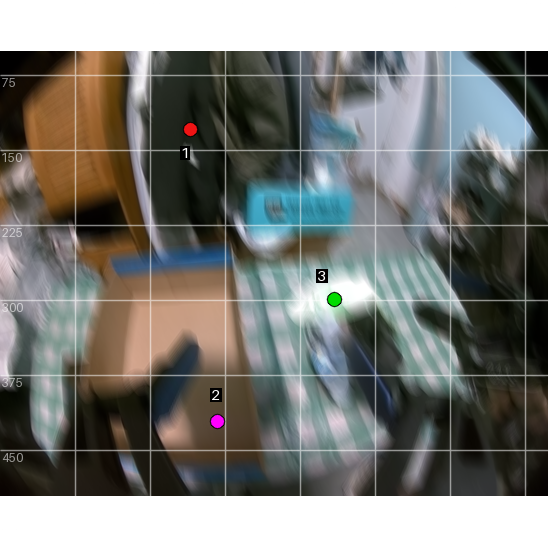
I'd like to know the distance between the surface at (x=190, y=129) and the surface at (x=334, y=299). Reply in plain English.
The distance from the surface at (x=190, y=129) to the surface at (x=334, y=299) is 569mm.
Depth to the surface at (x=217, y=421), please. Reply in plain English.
Judging by eye, the surface at (x=217, y=421) is 257mm from the camera.
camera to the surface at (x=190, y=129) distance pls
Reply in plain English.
The depth of the surface at (x=190, y=129) is 432mm.
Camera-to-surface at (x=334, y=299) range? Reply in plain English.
The range from the camera to the surface at (x=334, y=299) is 382mm.
